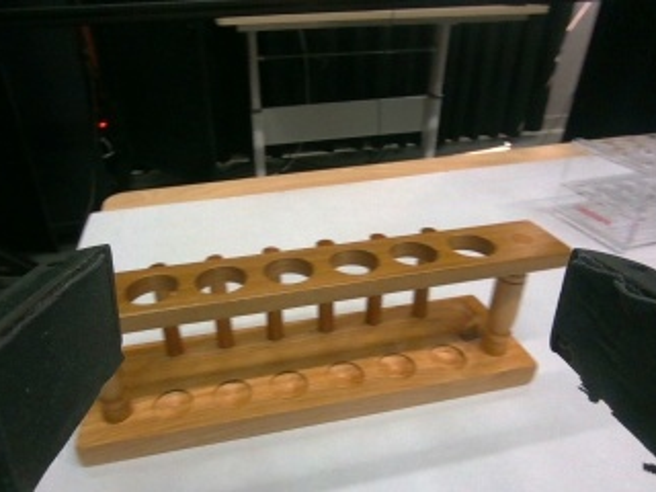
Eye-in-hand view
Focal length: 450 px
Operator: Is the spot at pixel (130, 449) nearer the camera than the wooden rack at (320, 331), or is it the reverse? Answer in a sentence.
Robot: The spot at pixel (130, 449) is nearer the lens.
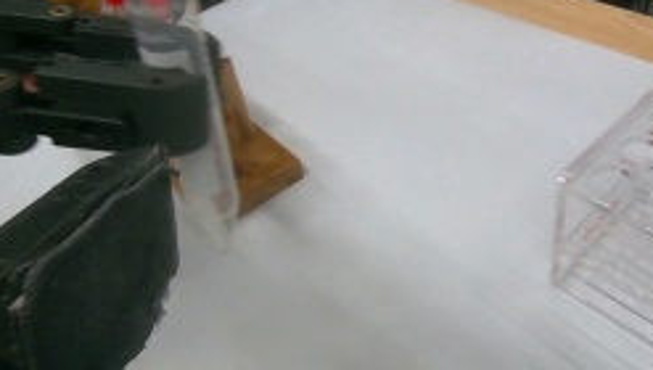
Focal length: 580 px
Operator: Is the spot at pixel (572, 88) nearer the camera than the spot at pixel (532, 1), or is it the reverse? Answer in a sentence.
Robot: The spot at pixel (572, 88) is nearer the lens.
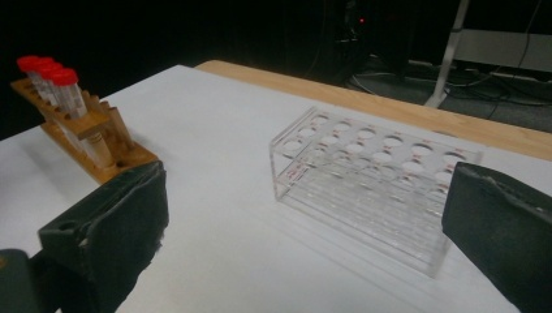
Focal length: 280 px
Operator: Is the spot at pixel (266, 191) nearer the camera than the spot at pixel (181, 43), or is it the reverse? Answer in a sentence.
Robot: The spot at pixel (266, 191) is nearer the lens.
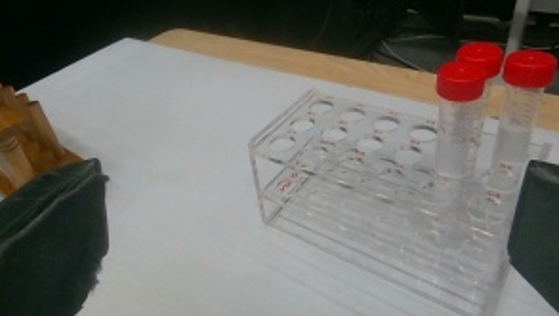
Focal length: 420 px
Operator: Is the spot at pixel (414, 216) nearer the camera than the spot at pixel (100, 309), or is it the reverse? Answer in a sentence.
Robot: The spot at pixel (414, 216) is nearer the lens.
